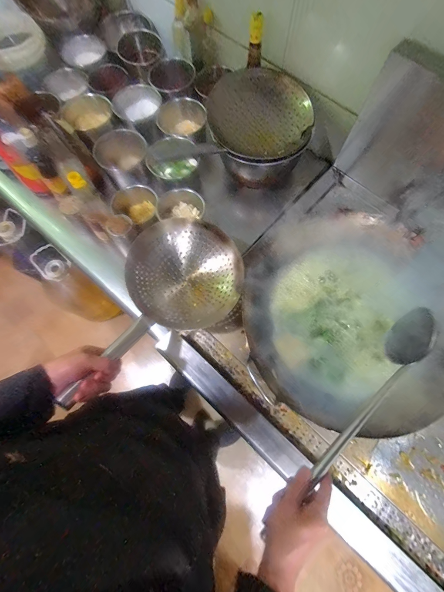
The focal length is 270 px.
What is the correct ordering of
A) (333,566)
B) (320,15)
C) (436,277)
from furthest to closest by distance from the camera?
1. (333,566)
2. (320,15)
3. (436,277)

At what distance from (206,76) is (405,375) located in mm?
1026

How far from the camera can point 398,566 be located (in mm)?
564

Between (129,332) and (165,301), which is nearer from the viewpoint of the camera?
(129,332)

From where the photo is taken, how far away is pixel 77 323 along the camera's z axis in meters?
1.283

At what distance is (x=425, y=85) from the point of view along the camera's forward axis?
0.675 metres

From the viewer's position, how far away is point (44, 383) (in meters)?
0.431

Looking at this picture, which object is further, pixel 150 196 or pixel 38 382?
pixel 150 196

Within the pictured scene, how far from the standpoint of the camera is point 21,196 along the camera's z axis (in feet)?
2.863

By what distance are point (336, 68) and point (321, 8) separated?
13.1 centimetres

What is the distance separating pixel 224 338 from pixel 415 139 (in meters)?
0.779

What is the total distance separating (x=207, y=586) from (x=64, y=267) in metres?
1.051

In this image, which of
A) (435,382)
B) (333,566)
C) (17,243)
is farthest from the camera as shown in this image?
(17,243)

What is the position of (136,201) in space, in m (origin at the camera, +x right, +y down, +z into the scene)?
(-0.258, -0.287, 0.806)

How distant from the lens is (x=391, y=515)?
0.596m

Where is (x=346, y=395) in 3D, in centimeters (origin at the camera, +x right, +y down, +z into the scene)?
(25.6, 20.4, 54.5)

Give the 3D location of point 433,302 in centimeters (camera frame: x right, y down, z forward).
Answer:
(44.0, 1.3, 55.2)

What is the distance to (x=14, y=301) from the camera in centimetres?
141.8

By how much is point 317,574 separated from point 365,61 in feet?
5.987

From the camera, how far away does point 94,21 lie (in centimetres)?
97.3

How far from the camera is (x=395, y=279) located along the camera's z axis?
59.2cm

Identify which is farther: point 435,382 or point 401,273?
point 401,273

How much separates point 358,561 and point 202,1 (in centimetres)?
212.5
